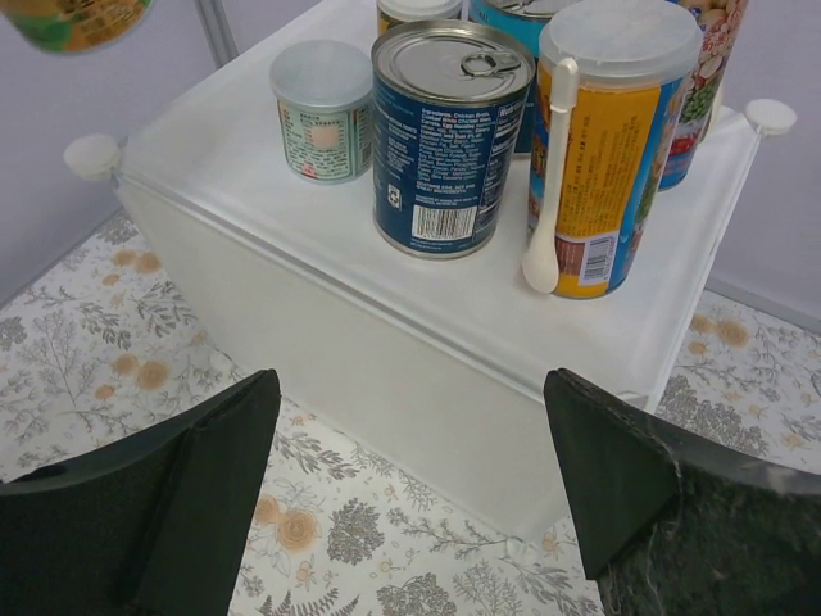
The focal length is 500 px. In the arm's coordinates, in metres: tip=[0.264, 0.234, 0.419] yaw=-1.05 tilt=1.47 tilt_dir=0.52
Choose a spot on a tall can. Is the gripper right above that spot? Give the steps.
Tall can: pixel (713, 25)
Where the gripper would land: (419, 567)
Offset right in the image ~ 0.156 m
Offset up in the image ~ 0.206 m
Image right, in the arm's axes = (cos(yaw), sin(yaw)) = (cos(-1.05), sin(-1.05)) = (0.498, -0.867)
Image up, in the arm's axes = (-sin(yaw), cos(yaw)) = (0.867, 0.498)
Move = offset right * image right + offset up * image up = 0.156 * (0.498, -0.867) + 0.206 * (0.867, 0.498) = (0.256, -0.033) m
Target = tip + move = (0.264, 0.234) + (0.256, -0.033) = (0.520, 0.201) m
Distance to move = sqrt(0.256**2 + (-0.033)**2) = 0.258 m
Lined up (within 0.02 m)? 0.258 >= 0.02, so no
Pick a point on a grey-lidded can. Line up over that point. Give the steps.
Grey-lidded can: pixel (452, 80)
Where the gripper would land: (419, 567)
Offset right in the image ~ 0.018 m
Offset up in the image ~ 0.174 m
Image right, in the arm's axes = (cos(yaw), sin(yaw)) = (cos(-1.05), sin(-1.05)) = (0.498, -0.867)
Image up, in the arm's axes = (-sin(yaw), cos(yaw)) = (0.867, 0.498)
Move = offset right * image right + offset up * image up = 0.018 * (0.498, -0.867) + 0.174 * (0.867, 0.498) = (0.160, 0.071) m
Target = tip + move = (0.264, 0.234) + (0.160, 0.071) = (0.424, 0.305) m
Distance to move = sqrt(0.160**2 + 0.071**2) = 0.175 m
Already lined up (within 0.02 m)? 0.175 >= 0.02, so no
